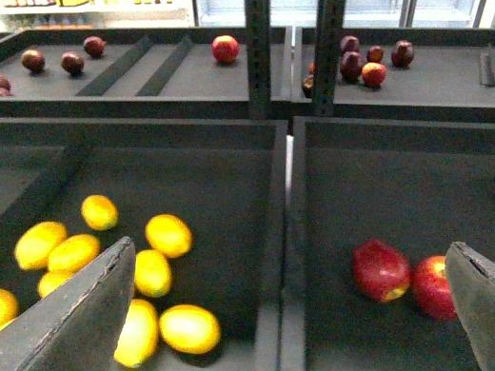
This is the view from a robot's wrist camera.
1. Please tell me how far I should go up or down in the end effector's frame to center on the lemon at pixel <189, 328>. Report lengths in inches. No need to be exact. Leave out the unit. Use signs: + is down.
14
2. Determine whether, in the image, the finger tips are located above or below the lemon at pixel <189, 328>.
above
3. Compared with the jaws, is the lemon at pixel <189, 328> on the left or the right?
left
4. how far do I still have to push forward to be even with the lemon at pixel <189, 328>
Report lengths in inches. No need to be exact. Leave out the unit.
9
